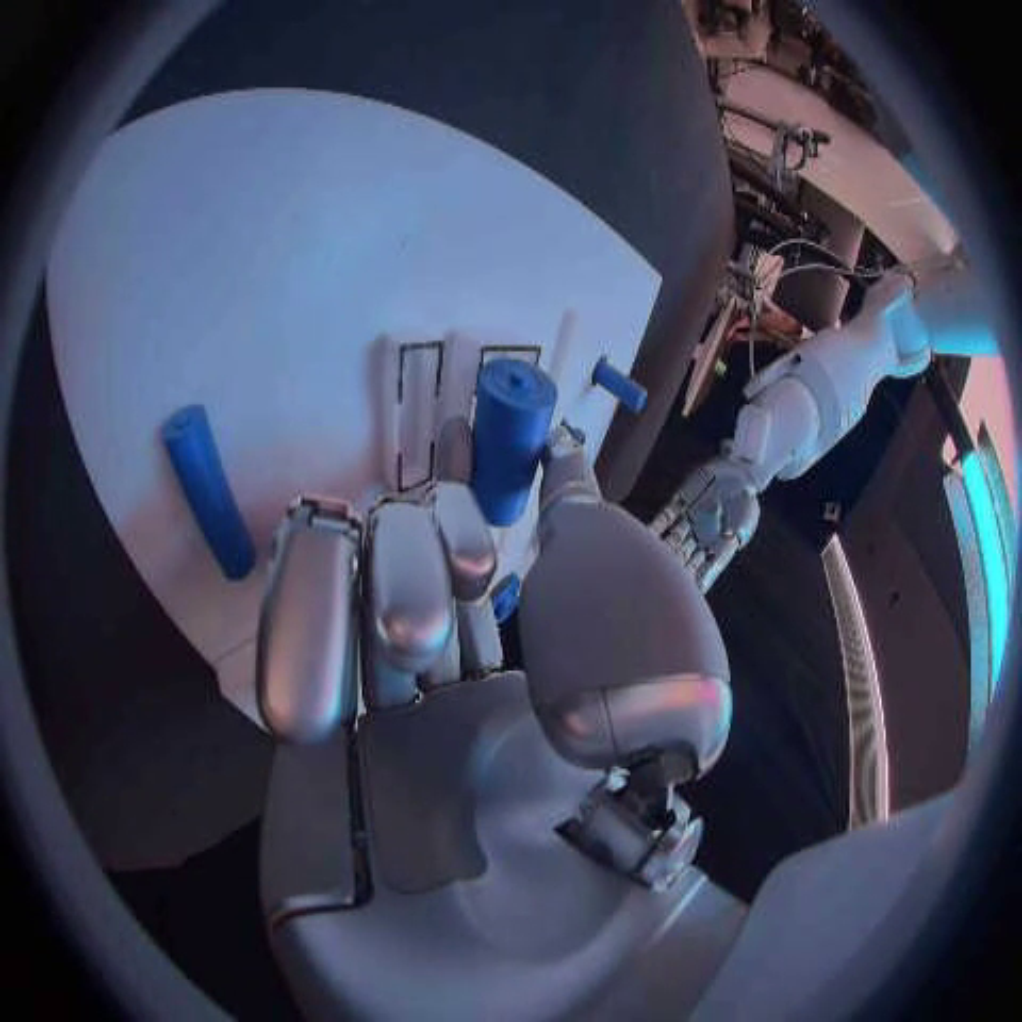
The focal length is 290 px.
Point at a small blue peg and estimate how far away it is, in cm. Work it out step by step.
Position in the image: (618, 386)
Opposite edges: (595, 367), (644, 405)
Apparent size = √((644 − 595)² + (405 − 367)²) = 62 px
Physical size ≈ 4.5 cm
Depth = focal length × physical size ÷ apparent size = 290 × 4.5 ÷ 62 = 21.0 cm
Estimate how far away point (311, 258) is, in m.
0.063
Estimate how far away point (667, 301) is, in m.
0.276
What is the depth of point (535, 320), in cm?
14.7
